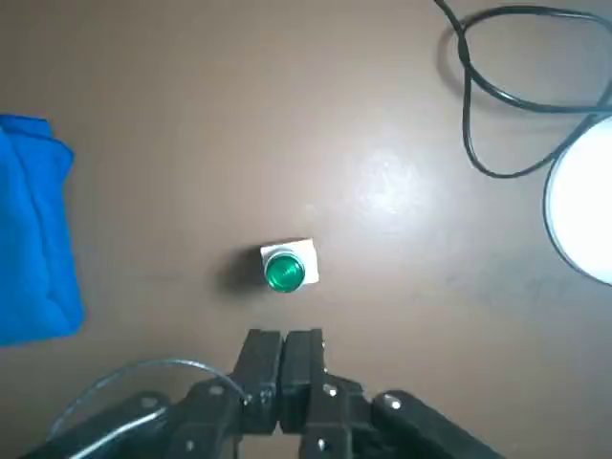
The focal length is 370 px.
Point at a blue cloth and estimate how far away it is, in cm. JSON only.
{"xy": [33, 229], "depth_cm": 27.8}
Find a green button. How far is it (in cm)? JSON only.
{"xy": [285, 270], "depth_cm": 22.4}
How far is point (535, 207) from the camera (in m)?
0.30
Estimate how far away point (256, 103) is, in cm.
29.3
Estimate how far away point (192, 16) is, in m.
0.29
